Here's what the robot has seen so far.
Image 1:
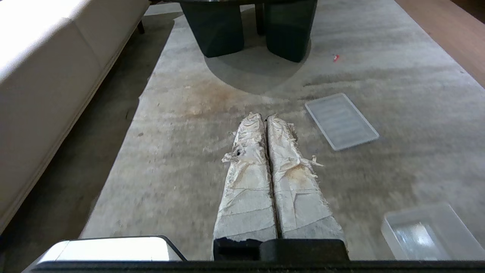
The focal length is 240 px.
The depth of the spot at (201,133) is 41 inches.
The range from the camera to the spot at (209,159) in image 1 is 37 inches.
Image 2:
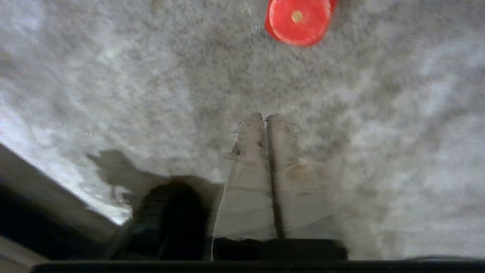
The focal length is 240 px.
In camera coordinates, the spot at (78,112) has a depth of 16 inches.
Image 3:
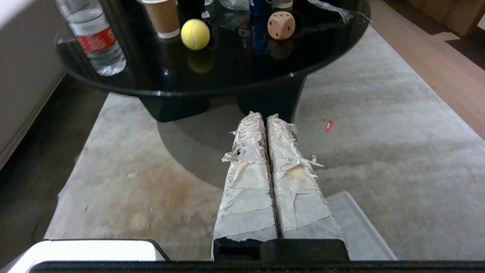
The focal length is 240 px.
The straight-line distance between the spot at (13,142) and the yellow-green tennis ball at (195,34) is 30 inches.
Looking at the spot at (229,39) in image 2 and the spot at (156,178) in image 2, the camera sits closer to the spot at (229,39) in image 2.
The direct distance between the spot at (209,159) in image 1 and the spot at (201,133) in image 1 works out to 6 inches.
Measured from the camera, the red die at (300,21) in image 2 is 8 inches away.
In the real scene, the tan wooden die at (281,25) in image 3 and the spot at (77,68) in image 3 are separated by 20 inches, point to point.
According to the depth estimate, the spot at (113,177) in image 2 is 21 inches from the camera.
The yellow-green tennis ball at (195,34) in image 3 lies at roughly 22 inches from the camera.
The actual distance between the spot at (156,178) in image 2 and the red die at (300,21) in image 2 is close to 16 inches.
